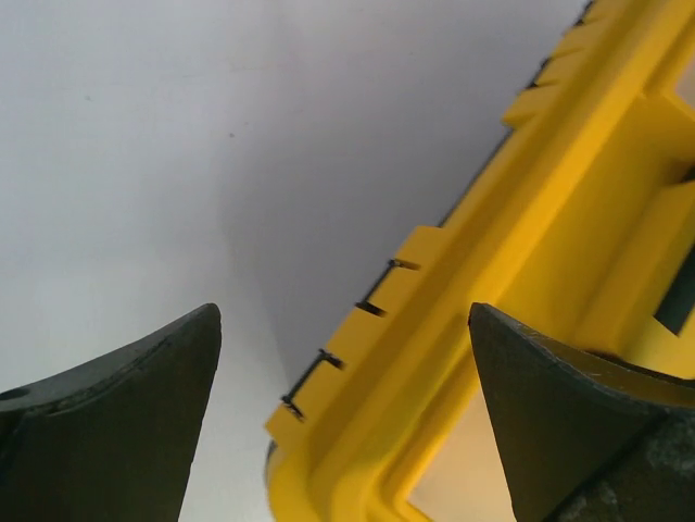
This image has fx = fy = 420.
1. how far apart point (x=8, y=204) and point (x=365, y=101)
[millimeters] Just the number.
285
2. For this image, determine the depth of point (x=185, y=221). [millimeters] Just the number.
322
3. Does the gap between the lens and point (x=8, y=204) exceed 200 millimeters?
yep
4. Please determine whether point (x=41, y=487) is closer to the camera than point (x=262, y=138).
yep
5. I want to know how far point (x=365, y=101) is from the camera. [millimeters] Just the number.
363
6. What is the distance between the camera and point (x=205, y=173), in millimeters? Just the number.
331
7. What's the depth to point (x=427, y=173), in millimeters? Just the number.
361
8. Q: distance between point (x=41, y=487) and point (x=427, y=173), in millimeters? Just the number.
336
